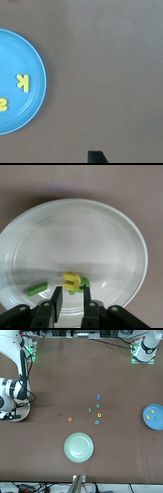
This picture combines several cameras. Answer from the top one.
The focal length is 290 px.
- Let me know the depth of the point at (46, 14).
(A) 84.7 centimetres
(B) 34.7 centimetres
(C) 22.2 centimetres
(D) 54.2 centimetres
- D
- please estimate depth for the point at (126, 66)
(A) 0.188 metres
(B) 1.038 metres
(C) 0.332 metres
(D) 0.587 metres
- D
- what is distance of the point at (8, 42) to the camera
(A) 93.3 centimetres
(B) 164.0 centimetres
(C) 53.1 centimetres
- C
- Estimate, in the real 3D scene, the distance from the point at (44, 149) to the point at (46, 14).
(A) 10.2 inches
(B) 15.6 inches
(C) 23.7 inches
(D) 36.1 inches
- A
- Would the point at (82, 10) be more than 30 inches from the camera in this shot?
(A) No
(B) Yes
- A
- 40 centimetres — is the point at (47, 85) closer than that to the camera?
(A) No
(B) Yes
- A
